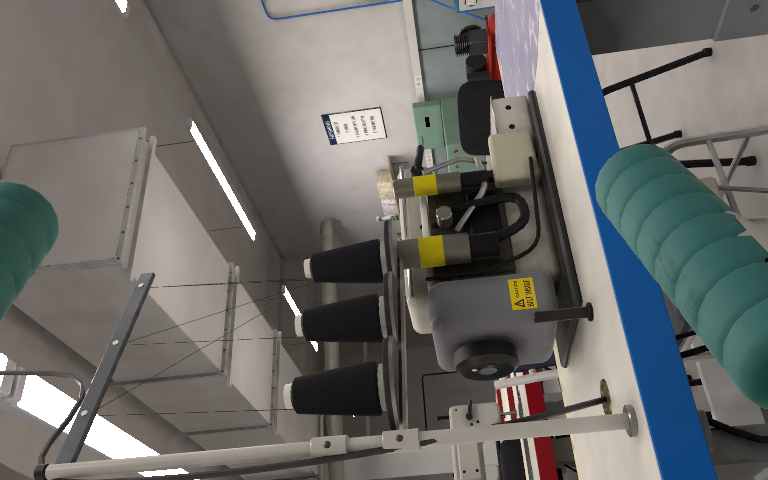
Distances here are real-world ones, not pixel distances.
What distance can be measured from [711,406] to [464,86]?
1264 mm

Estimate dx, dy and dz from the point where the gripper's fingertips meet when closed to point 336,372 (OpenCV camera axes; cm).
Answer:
(-4.5, 13.0, 64.0)

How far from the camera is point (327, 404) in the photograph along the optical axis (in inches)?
29.82

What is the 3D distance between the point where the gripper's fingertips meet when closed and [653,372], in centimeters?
60.7

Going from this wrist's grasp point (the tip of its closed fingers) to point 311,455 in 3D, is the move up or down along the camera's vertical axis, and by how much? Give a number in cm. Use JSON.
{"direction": "down", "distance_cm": 20.4}

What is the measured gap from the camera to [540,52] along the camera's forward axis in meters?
1.002

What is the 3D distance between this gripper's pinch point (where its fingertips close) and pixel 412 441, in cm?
60.3

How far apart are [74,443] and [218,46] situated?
17.808 ft

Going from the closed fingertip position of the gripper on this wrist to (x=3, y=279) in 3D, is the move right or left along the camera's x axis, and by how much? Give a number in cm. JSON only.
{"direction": "left", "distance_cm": 4.3}

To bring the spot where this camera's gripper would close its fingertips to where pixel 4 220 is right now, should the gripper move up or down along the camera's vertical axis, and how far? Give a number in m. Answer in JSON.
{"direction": "up", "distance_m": 0.020}

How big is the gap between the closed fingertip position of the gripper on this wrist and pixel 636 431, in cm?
62.9

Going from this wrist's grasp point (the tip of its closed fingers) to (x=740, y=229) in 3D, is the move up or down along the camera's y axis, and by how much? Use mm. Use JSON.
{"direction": "up", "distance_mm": 19}

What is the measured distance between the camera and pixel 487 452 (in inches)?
278.99

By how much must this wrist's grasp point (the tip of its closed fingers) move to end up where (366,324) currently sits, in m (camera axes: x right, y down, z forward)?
(-0.013, 0.085, 0.711)

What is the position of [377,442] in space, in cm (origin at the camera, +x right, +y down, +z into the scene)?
(-0.7, 20.7, 70.8)

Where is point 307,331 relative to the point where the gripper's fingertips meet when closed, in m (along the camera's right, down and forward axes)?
(-0.087, 0.096, 0.727)

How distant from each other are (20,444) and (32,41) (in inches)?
83.57

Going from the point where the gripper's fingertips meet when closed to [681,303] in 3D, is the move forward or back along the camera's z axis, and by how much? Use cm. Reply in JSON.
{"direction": "back", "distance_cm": 4.1}

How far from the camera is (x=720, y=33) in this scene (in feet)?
3.961

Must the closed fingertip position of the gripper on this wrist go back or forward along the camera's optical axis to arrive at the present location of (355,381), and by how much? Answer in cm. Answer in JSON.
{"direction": "forward", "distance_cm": 62.4}
